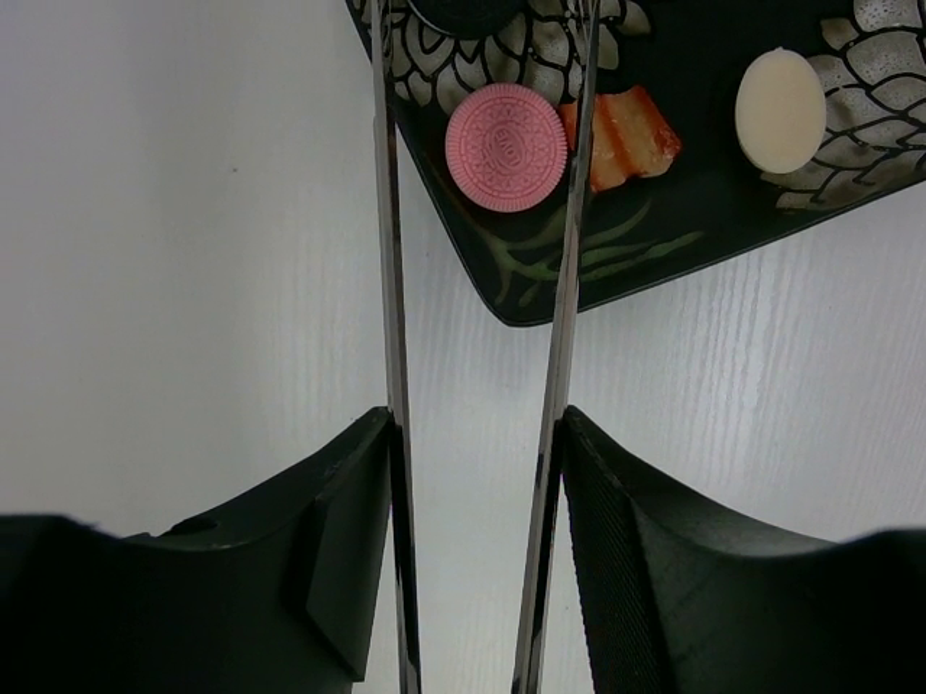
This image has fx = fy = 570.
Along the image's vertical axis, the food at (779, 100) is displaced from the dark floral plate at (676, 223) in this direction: up.
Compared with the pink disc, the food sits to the right in the photo.
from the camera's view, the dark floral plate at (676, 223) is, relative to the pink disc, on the right.
